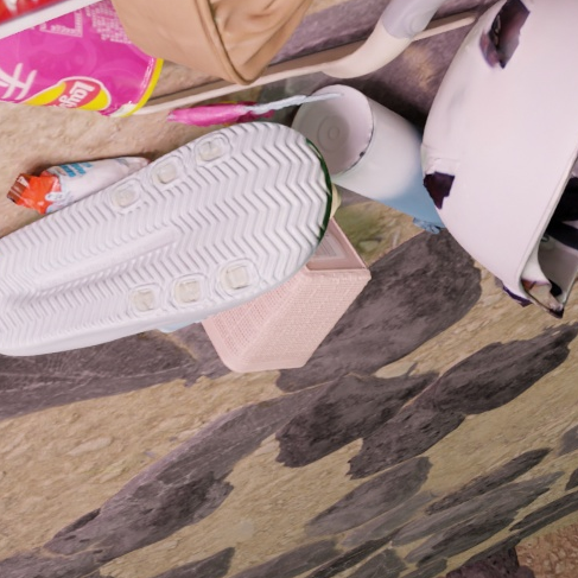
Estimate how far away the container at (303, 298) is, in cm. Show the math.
Edge pixels: (224, 365), (361, 258)
Physical size parallel to the image plane ≈ 13.8 cm
Apparent size = sqrt((361 - 224)^2 + (365 - 258)^2) = 174 px
Focal length ≈ 1090 px
Distance from the camera = focal length * physical size / apparent size = 1090 * 13.8 / 174 = 86.4 cm
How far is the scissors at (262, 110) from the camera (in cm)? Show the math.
Edge pixels: (168, 115), (335, 97)
Physical size parallel to the image plane ≈ 10.1 cm
Apparent size = sqrt((335 - 168)^2 + (115 - 97)^2) = 168 px
Distance from the camera = focal length * physical size / apparent size = 1090 * 10.1 / 168 = 65.5 cm
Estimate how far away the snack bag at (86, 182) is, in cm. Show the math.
Edge pixels: (9, 199), (149, 160)
Physical size parallel to the image plane ≈ 9.3 cm
Apparent size = sqrt((149 - 9)^2 + (199 - 160)^2) = 145 px
Distance from the camera = focal length * physical size / apparent size = 1090 * 9.3 / 145 = 69.9 cm
